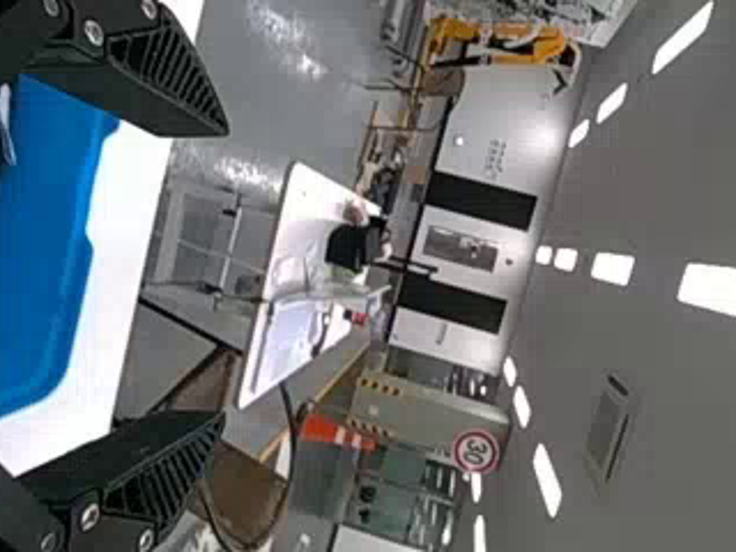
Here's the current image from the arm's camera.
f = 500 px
estimated 3D distance, point x=677, y=221 to point x=576, y=256: 2.92 m.
foreground pick, point x=325, y=109 vs point x=435, y=242: Point x=325, y=109.
point x=359, y=148 z-depth: 4.42 m.
depth of point x=576, y=256: 6.67 m.
estimated 3D distance, point x=286, y=463 to point x=435, y=242: 5.82 m.
greater camera distance (point x=286, y=463, point x=677, y=221): Point x=286, y=463.
point x=325, y=109–point x=359, y=148 distance: 1.07 m.
depth of point x=332, y=378: 6.36 m.
